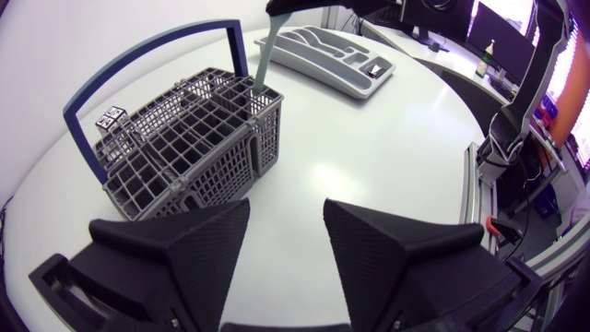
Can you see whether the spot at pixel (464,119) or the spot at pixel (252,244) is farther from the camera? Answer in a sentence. The farther one is the spot at pixel (464,119).
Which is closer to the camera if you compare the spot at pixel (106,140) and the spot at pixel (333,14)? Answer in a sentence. The spot at pixel (106,140) is closest.
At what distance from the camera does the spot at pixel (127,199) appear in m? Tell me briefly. 0.146 m, roughly.
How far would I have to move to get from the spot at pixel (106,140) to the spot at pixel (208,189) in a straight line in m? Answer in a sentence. The distance is about 0.152 m.
